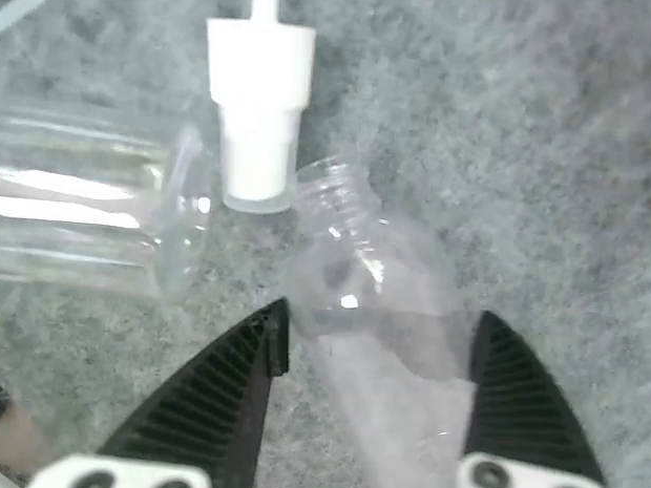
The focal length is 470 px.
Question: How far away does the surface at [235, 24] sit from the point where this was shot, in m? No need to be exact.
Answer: The camera is separated from the surface at [235, 24] by 0.09 m.

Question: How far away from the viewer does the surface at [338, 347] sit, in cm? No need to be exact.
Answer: The surface at [338, 347] is at a depth of 15 cm.

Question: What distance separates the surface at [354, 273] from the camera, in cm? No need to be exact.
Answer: Looking through the camera, the surface at [354, 273] is about 14 cm away.

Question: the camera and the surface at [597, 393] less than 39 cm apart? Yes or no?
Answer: yes

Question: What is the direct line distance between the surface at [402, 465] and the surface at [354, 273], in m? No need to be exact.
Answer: Taking depth into account, the surface at [402, 465] and the surface at [354, 273] are 0.08 m apart.

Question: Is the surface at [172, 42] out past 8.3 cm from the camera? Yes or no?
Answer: yes

